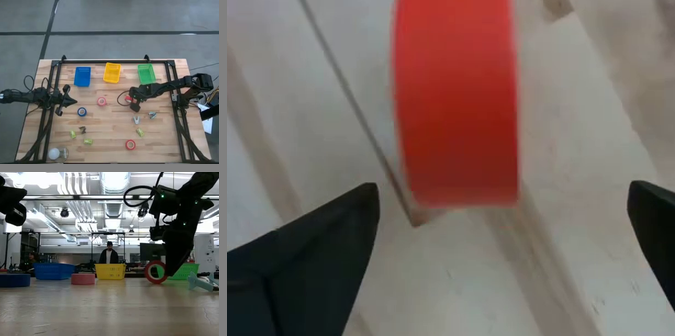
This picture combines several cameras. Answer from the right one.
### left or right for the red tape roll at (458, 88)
left

